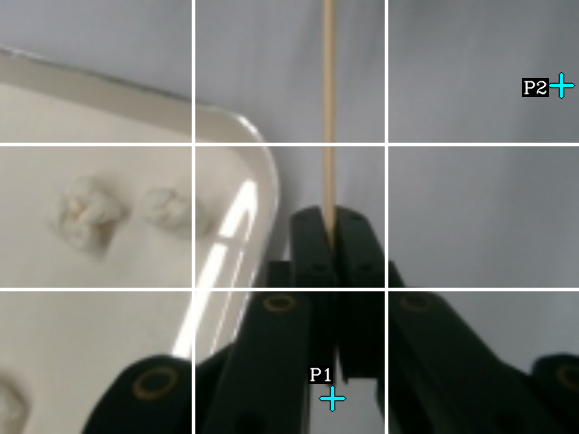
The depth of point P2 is 14.2 cm.
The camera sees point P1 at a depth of 13.6 cm.
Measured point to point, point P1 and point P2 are 13.9 cm apart.
